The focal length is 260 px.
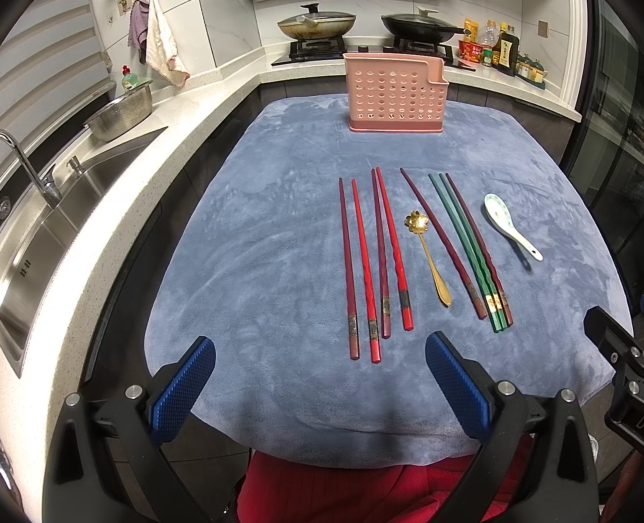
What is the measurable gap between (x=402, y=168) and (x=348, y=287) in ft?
0.690

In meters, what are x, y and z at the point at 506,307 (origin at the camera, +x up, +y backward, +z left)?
(-0.047, -0.208, -0.186)

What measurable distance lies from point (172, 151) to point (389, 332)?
420mm

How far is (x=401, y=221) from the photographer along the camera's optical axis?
0.961 ft

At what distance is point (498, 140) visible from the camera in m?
0.400

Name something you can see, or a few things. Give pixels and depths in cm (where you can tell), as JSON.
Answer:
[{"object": "pink perforated utensil holder", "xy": [397, 95], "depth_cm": 36.0}, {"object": "grey-blue cloth", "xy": [255, 248], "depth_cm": 29.0}, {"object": "colander", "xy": [121, 114], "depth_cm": 48.5}, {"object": "steel sink", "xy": [37, 248]}, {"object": "gold spoon", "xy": [430, 256], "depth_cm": 26.0}, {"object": "white ceramic spoon", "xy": [510, 227], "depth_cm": 25.7}]

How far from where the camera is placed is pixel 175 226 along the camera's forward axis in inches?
15.48

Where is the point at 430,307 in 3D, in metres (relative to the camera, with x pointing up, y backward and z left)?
(-0.044, -0.228, -0.103)

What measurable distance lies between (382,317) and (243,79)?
78.1 cm

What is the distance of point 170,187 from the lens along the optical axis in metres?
0.368

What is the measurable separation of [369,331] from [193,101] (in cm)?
73.0

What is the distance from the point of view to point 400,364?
202mm

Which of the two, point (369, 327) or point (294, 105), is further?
point (294, 105)

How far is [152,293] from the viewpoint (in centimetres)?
32.1

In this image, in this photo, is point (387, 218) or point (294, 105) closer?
point (387, 218)

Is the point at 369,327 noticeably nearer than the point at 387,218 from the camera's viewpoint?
Yes

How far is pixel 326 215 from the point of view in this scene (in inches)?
12.11

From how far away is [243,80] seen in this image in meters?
0.612
